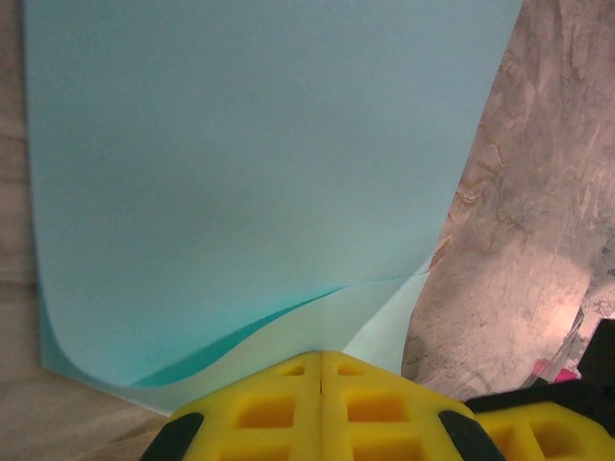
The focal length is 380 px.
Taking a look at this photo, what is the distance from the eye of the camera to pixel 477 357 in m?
0.20

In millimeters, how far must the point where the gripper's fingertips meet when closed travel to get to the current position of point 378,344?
27

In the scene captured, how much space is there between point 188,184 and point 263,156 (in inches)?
0.55

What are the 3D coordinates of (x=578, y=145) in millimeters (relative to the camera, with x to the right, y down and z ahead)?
(153, -49, 214)

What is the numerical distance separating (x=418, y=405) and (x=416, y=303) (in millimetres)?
63

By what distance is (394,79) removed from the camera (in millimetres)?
81

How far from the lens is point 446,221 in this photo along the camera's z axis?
4.77 inches

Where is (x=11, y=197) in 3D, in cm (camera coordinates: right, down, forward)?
(-3.3, -0.4, 4.1)

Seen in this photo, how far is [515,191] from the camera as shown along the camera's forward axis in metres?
0.16

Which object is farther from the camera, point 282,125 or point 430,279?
point 430,279

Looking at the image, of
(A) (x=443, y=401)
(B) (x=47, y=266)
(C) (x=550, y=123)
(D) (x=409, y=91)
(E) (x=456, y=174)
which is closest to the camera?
(B) (x=47, y=266)

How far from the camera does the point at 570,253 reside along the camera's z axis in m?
0.31

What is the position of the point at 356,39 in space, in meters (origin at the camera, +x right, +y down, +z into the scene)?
(0.008, -0.035, 0.069)

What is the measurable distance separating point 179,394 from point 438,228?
0.287 feet

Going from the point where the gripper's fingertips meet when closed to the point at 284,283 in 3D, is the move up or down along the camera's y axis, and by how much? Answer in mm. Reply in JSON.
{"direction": "up", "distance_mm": 24}

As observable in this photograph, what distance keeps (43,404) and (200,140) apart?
0.138 feet

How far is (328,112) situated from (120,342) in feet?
0.17

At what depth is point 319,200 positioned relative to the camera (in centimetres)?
7.6

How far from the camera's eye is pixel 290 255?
0.07 m

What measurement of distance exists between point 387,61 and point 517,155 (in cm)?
9.7

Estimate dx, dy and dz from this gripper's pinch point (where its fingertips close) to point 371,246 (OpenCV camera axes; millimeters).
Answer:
(14, -31, 2)

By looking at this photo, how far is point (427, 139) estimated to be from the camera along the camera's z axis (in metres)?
0.10

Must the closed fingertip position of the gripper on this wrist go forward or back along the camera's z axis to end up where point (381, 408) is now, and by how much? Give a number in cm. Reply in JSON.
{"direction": "back", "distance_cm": 2.2}

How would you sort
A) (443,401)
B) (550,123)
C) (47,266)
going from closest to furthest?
1. (47,266)
2. (443,401)
3. (550,123)

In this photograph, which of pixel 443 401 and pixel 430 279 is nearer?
pixel 443 401

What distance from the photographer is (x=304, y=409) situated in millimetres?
64

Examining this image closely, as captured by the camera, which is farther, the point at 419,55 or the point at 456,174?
the point at 456,174
